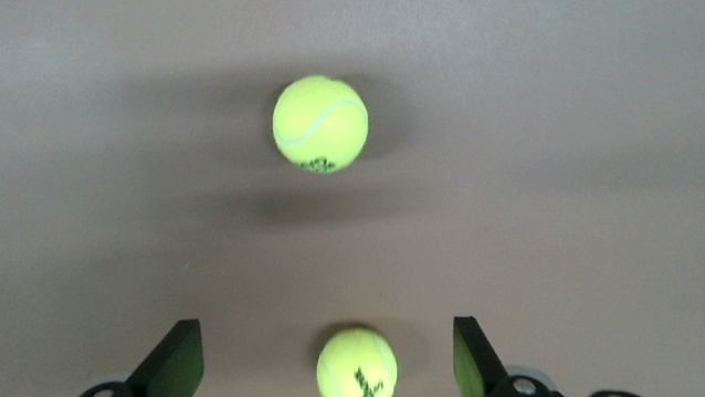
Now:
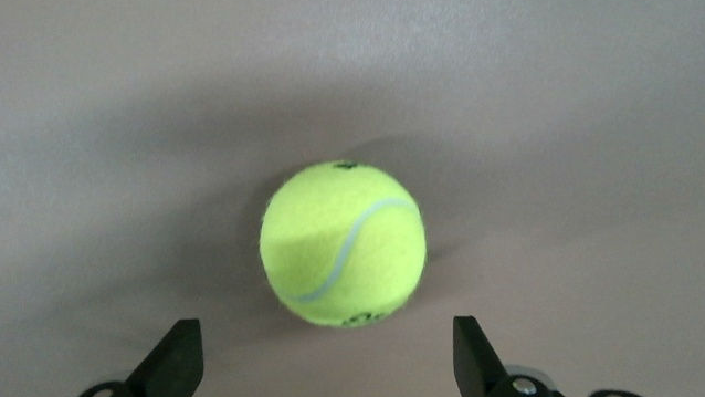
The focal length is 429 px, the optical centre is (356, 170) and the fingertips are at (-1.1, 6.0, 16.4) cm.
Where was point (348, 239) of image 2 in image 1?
[322, 114]
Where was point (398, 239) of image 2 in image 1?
[350, 121]
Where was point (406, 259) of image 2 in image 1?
[352, 134]
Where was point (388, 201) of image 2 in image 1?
[349, 101]
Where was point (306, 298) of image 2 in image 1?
[292, 141]
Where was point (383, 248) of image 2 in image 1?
[341, 123]
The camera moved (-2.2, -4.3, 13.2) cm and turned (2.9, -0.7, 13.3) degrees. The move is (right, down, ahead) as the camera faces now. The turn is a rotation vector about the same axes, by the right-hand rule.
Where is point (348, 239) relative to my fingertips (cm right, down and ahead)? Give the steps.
Match in image 1: (322, 114)
Lens distortion: small
Corrected for the turn = (322, 114) rotated by (-2.9, 0.7, -13.3) degrees = (318, 144)
Disparity in y = 144 - 239 = -95 px
Pixels from centre = 144 - 170 = -26 px
Depth = (focal length · move down - pixels from centre · move ahead) / disparity = (429 · (-4.3) - (-26) · 13.2) / (-95) = (-1844.7 - (-343.2)) / (-95) = -1501.5 / (-95) = 15.8 cm
Right of the camera = (x - centre x) · depth / focal length = (348 - 356) · 15.8 / 429 = -0.3 cm
Down from the camera = (y - centre y) · depth / focal length = (239 - 170) · 15.8 / 429 = 2.5 cm
From the fingertips = (right, down, depth) - fingertips = (-0.3, 2.5, 15.8) - (-1.1, 6.0, 16.4) = (0.8, -3.5, -0.6) cm
Between the fingers? no
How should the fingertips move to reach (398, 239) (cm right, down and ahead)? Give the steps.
Match in image 1: (350, 121)
Lens distortion: small
Corrected for the turn = (350, 121) rotated by (-2.9, 0.7, -13.3) degrees = (347, 145)
Disparity in y = 145 - 239 = -94 px
Pixels from centre = 145 - 170 = -25 px
Depth = (focal length · move down - pixels from centre · move ahead) / disparity = (429 · (-4.3) - (-25) · 13.2) / (-94) = (-1844.7 - (-330)) / (-94) = -1514.7 / (-94) = 16.1 cm
Right of the camera = (x - centre x) · depth / focal length = (398 - 356) · 16.1 / 429 = 1.6 cm
Down from the camera = (y - centre y) · depth / focal length = (239 - 170) · 16.1 / 429 = 2.6 cm
From the fingertips = (right, down, depth) - fingertips = (1.6, 2.6, 16.1) - (-1.1, 6.0, 16.4) = (2.7, -3.4, -0.3) cm
Between the fingers? no
